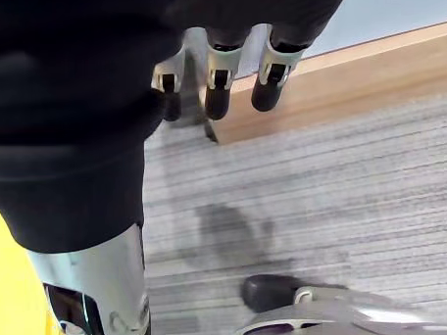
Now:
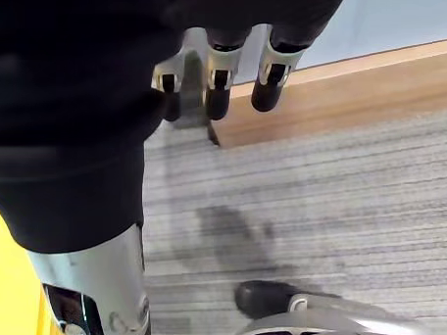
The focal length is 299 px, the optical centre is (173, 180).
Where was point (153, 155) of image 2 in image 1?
[152, 155]
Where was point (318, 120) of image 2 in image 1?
[314, 111]
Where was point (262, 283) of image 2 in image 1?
[267, 277]
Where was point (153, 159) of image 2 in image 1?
[152, 159]
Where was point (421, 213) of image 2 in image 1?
[421, 198]
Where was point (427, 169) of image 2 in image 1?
[426, 154]
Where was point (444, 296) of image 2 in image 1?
out of view
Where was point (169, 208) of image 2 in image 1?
[170, 207]
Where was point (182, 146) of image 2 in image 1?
[180, 144]
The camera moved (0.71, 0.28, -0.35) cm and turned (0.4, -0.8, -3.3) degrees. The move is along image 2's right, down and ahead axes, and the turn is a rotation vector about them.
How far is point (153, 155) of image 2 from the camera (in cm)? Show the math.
Match in image 1: (152, 155)
Lens distortion: small
Corrected for the turn = (152, 155) rotated by (-0.4, 0.8, 3.3) degrees = (158, 156)
Shift in x = 158 - 153 = 5 px, too small to triangulate
Estimated depth ~ 68.0 cm
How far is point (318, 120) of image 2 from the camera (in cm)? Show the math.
Match in image 1: (314, 111)
Lens distortion: small
Corrected for the turn = (314, 111) rotated by (-0.4, 0.8, 3.3) degrees = (323, 121)
Shift in x = 323 - 318 = 5 px, too small to triangulate
Estimated depth ~ 55.0 cm
